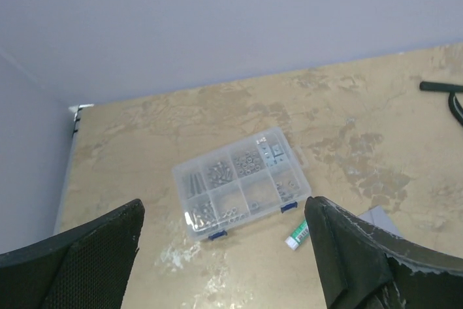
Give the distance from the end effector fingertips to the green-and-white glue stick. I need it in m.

Around 0.321 metres to the green-and-white glue stick.

